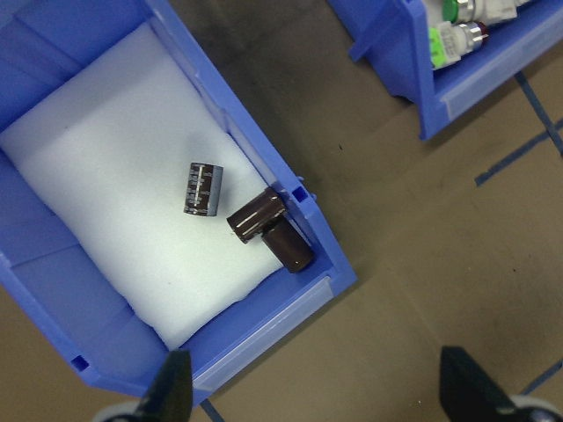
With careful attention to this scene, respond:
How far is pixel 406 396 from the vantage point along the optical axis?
45.1 cm

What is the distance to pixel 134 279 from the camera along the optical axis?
376 millimetres

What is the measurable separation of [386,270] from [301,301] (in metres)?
0.13

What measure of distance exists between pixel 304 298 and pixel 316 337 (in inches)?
3.89

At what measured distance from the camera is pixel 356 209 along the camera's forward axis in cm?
43.1

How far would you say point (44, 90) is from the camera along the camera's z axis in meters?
0.35

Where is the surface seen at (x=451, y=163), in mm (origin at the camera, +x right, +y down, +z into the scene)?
(179, -50, 436)

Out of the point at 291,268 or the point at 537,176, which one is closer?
the point at 291,268

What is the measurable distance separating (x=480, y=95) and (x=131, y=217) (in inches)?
13.38

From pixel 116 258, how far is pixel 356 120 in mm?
272

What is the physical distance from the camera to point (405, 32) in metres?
0.31

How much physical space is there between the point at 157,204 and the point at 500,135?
36.4 centimetres

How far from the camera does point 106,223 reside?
1.221ft

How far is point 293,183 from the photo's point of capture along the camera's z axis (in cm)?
28.4

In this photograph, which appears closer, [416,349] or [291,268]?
[291,268]

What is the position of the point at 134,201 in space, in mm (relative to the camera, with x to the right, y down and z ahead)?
(-139, -8, 374)

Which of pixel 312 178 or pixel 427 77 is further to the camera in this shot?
pixel 312 178

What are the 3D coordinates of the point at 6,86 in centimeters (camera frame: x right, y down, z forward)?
(-21.8, -9.7, 31.7)

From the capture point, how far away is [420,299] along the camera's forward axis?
444 mm

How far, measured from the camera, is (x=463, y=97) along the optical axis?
365 millimetres

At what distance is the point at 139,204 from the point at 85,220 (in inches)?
1.95
